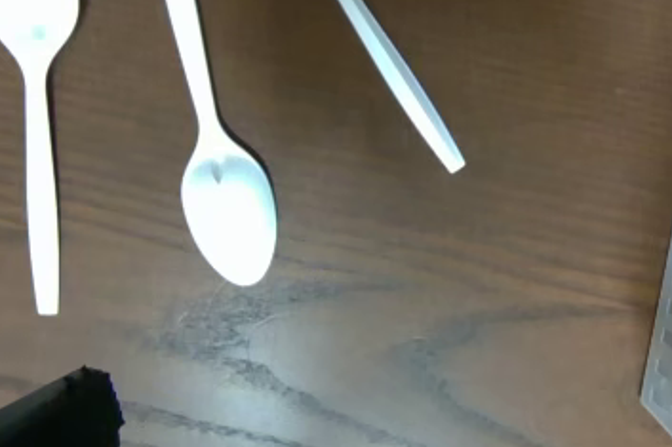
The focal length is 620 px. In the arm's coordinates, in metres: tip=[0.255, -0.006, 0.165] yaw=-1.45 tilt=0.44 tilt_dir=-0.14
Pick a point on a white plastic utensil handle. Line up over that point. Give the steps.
White plastic utensil handle: pixel (39, 143)
Going straight down, the gripper lands at: (350, 249)
Error right in the image: about -0.129 m
Error up in the image: about 0.044 m
Image right, in the arm's axes = (cos(yaw), sin(yaw)) = (cos(-1.45), sin(-1.45)) = (0.121, -0.993)
Image up, in the arm's axes = (-sin(yaw), cos(yaw)) = (0.993, 0.121)
Move = error right * image right + error up * image up = -0.129 * (0.121, -0.993) + 0.044 * (0.993, 0.121) = (0.028, 0.133) m
New position = tip + move = (0.255, -0.006) + (0.028, 0.133) = (0.283, 0.127) m
Length of the move = sqrt(0.028^2 + 0.133^2) = 0.136 m
Lined up to begin with (within 0.02 m)? 0.136 >= 0.02, so no
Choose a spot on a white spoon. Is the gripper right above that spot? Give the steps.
White spoon: pixel (225, 185)
Going straight down, the gripper lands at: (350, 249)
Error right in the image: about -0.053 m
Error up in the image: about 0.028 m
Image right, in the arm's axes = (cos(yaw), sin(yaw)) = (cos(-1.45), sin(-1.45)) = (0.121, -0.993)
Image up, in the arm's axes = (-sin(yaw), cos(yaw)) = (0.993, 0.121)
Move = error right * image right + error up * image up = -0.053 * (0.121, -0.993) + 0.028 * (0.993, 0.121) = (0.021, 0.056) m
New position = tip + move = (0.255, -0.006) + (0.021, 0.056) = (0.276, 0.050) m
Length of the move = sqrt(0.021^2 + 0.056^2) = 0.060 m
Lined up (within 0.02 m)? 0.060 >= 0.02, so no
